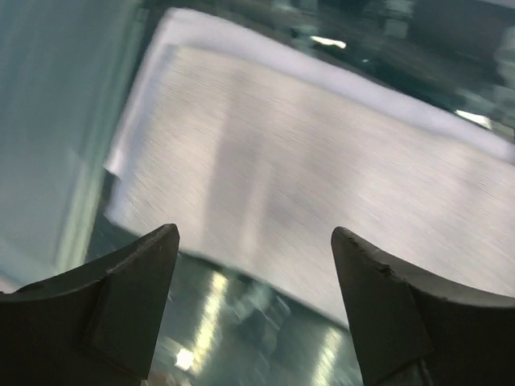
Question: What is the current distance between the fingertips and the white towel at (256, 158) in millimetres? No need to be exact.
Answer: 58

